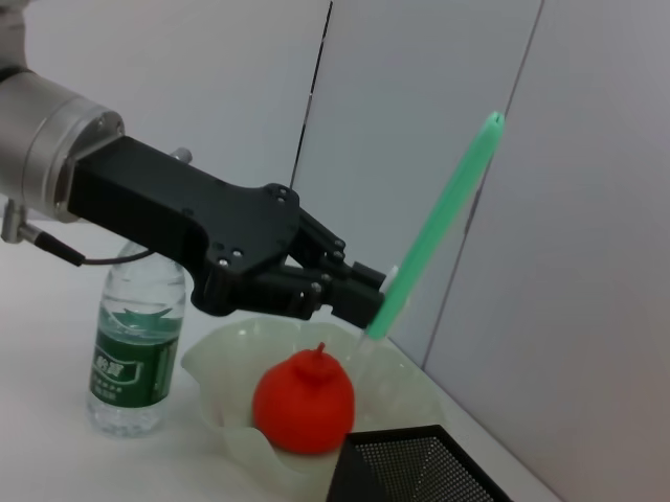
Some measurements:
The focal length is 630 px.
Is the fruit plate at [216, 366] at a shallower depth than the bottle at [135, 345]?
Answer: nope
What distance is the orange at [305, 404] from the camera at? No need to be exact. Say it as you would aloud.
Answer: five hundred two millimetres
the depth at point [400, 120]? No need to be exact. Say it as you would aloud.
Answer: seven hundred sixty-one millimetres
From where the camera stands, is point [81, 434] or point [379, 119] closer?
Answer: point [81, 434]
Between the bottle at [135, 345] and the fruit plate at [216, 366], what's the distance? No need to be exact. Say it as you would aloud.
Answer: ninety-eight millimetres
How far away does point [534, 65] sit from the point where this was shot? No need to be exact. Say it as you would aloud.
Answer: five hundred eighty-five millimetres
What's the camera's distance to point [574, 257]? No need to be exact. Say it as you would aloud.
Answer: five hundred thirty-eight millimetres
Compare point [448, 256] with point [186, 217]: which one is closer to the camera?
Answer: point [186, 217]
